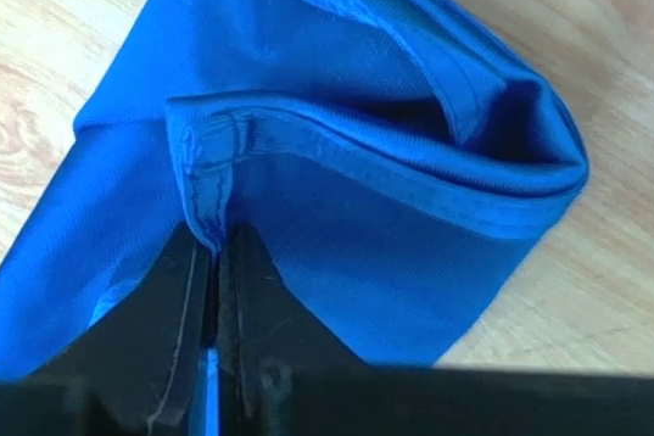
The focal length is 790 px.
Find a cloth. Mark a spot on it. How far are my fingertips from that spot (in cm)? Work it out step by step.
Where the fingertips would meet: pixel (208, 239), depth ~ 14.9 cm
Cloth: pixel (316, 110), depth ~ 12.6 cm
Forward = object depth - fingertip depth = 12.6 - 14.9 = -2.3 cm
Right of the fingertips ~ 1.7 cm
Down from the fingertips ~ -2.3 cm
Total distance = sqrt(forward**2 + right**2 + down**2) = sqrt((-2.3)**2 + 1.7**2 + (-2.3)**2) = 3.7 cm
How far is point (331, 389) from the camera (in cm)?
3.4
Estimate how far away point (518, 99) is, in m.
0.135
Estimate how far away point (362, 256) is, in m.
0.141
